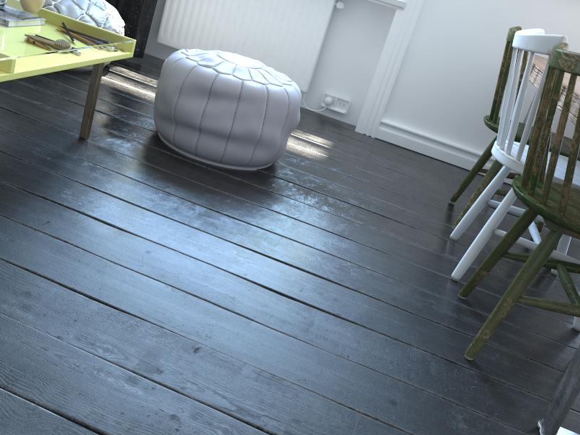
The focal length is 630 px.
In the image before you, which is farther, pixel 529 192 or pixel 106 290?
pixel 529 192

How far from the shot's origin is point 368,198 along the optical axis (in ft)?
8.74

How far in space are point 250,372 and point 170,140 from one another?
1.33 meters

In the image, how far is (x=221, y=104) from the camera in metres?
2.35

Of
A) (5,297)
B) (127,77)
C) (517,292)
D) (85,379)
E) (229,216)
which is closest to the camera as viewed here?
(85,379)

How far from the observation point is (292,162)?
2.80 m

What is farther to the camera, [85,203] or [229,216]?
[229,216]

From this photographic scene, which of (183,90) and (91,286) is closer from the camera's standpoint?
(91,286)

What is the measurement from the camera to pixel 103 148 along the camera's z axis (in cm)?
229

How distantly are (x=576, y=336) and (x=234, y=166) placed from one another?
4.36 ft

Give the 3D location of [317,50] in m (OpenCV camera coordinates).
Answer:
(0.16, -0.97, 3.62)

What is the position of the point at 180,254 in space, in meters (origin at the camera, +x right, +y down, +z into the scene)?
(-0.30, 0.10, 1.75)

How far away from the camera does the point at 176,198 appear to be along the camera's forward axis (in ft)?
6.86

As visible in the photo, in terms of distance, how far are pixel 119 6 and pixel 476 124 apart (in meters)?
2.18

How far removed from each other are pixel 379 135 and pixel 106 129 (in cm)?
172

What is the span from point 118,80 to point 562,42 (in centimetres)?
219

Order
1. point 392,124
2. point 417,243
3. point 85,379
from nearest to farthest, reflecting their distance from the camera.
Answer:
point 85,379, point 417,243, point 392,124

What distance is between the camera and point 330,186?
2655 millimetres

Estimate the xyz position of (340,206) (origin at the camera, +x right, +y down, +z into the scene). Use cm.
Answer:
(19, -4, 247)

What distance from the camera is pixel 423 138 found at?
3616 millimetres

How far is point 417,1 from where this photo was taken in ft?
11.1

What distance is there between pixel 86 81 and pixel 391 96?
1671mm

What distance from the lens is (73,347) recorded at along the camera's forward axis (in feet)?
4.20
